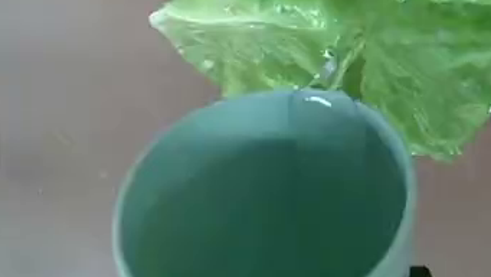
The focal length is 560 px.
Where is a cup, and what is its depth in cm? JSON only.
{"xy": [267, 214], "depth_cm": 16.5}
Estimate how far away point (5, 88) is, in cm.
47.5
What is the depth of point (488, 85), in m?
0.19
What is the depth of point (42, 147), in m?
0.48
